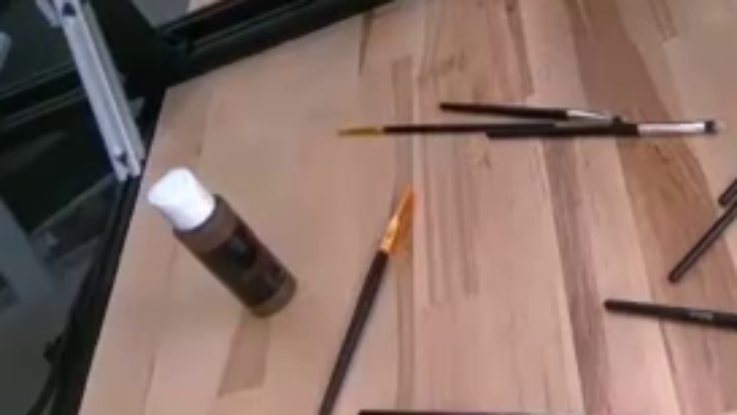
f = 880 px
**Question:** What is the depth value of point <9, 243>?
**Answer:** approx. 1342 mm

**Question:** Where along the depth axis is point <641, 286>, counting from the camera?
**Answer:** approx. 429 mm

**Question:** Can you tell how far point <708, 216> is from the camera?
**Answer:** approx. 437 mm

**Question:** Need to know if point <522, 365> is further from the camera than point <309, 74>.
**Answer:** no

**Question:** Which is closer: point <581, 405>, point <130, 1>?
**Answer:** point <581, 405>

